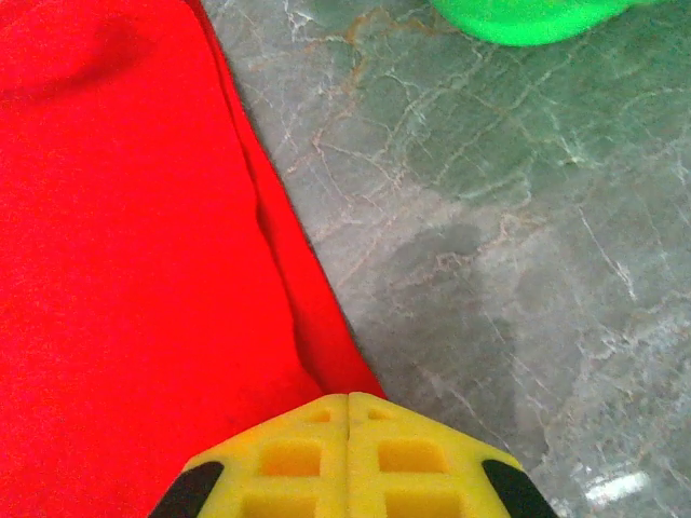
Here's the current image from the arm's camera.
Looking through the camera, the spot at pixel (408, 192) is about 0.139 m away.
As far as I can tell, the spot at pixel (52, 495) is 0.162 m from the camera.
In terms of distance to the camera, between the spot at pixel (269, 432) and the spot at pixel (658, 107) the larger belongs to the spot at pixel (658, 107).
Of the two, the spot at pixel (41, 50) and the spot at pixel (432, 124), the farther is the spot at pixel (41, 50).
The distance between the lens and the spot at pixel (79, 159) is 0.161 m.
